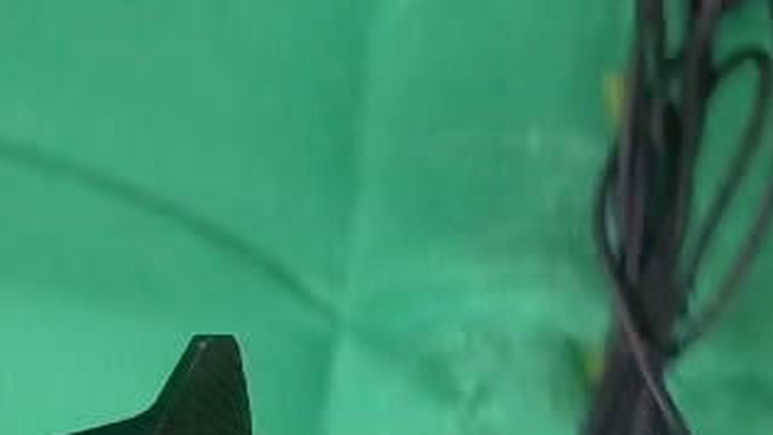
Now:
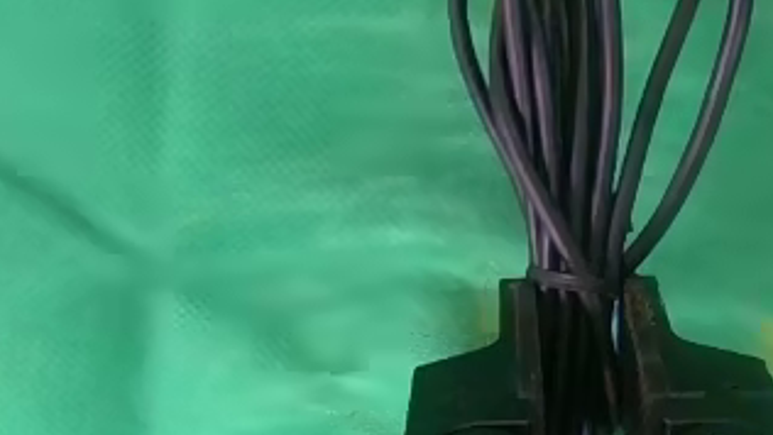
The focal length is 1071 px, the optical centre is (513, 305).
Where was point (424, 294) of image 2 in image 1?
[543, 345]
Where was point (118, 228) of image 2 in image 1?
[314, 288]
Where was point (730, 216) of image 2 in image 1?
out of view
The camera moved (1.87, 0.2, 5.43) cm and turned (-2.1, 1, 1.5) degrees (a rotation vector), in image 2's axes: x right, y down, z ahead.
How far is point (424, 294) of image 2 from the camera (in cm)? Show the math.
In image 1: (543, 345)
Lens distortion: small
With the camera's turn undone = (543, 345) rotated by (2.1, -1, -1.5) degrees = (525, 305)
Shift in x = 525 - 424 = 101 px
Pixels from centre = 525 - 513 = 12 px
Depth = (focal length · move right - pixels from centre · move ahead) / shift = (1071 · 1.87 - 12 · 5.43) / 101 = (2002.77 - 65.16) / 101 = 1937.61 / 101 = 19.2 cm
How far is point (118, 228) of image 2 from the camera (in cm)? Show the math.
In image 1: (314, 288)
Lens distortion: small
With the camera's turn undone = (314, 288) rotated by (2.1, -1, -1.5) degrees = (293, 254)
Shift in x = 293 - 118 = 175 px
Pixels from centre = 293 - 513 = -220 px
Depth = (focal length · move right - pixels from centre · move ahead) / shift = (1071 · 1.87 - (-220) · 5.43) / 175 = (2002.77 - (-1194.6)) / 175 = 3197.37 / 175 = 18.3 cm
